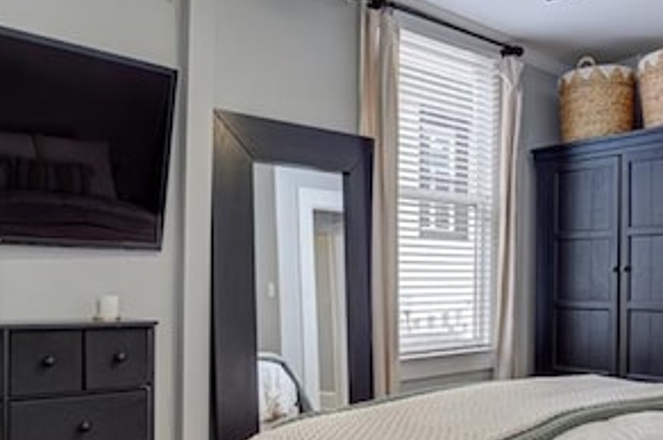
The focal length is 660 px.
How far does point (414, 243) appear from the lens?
373cm

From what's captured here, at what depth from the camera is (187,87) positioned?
2993 mm

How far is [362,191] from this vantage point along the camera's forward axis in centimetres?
344

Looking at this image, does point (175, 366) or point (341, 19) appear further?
point (341, 19)

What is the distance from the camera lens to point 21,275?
2.60 meters

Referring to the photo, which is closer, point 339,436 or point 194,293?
point 339,436

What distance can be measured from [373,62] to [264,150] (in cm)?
81

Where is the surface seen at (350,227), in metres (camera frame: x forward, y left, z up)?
(3.39, -0.11, -0.05)

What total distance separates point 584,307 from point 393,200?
4.79 ft

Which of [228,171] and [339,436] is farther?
[228,171]

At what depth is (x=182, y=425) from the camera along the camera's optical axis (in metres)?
2.84

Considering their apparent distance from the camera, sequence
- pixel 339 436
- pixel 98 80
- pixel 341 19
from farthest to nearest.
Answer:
pixel 341 19, pixel 98 80, pixel 339 436

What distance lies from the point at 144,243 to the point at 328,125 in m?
1.13

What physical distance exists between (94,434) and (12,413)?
28cm

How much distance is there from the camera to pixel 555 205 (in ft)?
13.8

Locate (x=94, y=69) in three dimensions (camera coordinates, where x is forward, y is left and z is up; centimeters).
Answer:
(267, 88, 55)

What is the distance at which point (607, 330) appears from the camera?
3.80 meters

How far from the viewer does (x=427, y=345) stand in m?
3.71

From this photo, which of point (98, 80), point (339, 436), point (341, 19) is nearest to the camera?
point (339, 436)

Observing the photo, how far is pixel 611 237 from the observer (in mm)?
3841

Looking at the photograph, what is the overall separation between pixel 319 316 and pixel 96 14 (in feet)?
5.26

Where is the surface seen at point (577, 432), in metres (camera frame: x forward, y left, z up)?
(1.49, -0.59, -0.51)

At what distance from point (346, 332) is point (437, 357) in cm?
72
